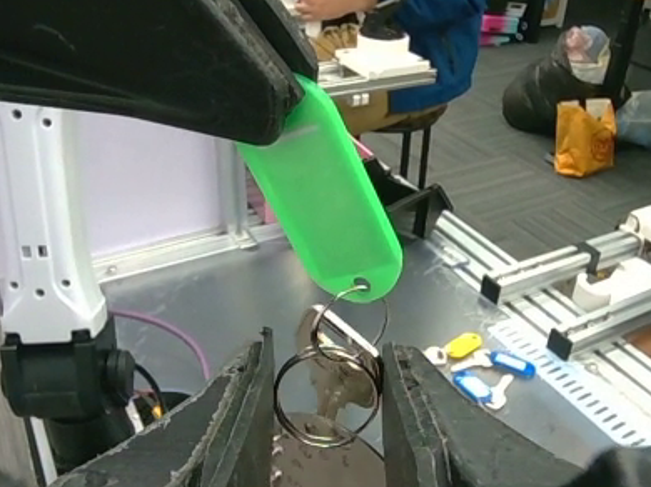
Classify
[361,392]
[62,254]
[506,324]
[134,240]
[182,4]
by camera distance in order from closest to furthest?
[182,4], [361,392], [62,254], [506,324], [134,240]

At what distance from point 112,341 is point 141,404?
5.42 inches

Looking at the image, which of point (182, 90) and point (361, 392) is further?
point (361, 392)

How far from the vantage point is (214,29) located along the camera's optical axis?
107 mm

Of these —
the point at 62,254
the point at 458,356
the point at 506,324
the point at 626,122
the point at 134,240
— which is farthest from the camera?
the point at 626,122

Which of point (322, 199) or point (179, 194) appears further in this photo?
point (179, 194)

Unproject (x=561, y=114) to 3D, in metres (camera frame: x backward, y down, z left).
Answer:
(-2.970, -0.587, -1.074)

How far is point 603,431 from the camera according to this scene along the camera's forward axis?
602 mm

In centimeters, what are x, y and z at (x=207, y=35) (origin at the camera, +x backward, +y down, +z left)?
(-10.8, -3.3, 1.9)

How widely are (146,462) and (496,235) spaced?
247.3cm

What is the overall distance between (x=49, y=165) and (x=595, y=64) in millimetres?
3032

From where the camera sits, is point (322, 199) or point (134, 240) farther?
point (134, 240)

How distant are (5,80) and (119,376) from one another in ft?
1.322

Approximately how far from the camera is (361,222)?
0.404ft

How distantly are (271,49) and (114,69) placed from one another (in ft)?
0.091

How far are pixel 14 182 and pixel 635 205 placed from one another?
2.734 metres

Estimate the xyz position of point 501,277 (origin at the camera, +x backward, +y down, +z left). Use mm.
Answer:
(-762, 40, -207)

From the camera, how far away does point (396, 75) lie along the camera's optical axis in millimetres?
1375

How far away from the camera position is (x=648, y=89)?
3.407 meters

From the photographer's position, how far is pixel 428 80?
55.92 inches

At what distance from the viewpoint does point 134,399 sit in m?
0.614

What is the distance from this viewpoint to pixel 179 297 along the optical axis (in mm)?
761

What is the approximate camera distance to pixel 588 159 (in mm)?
2929
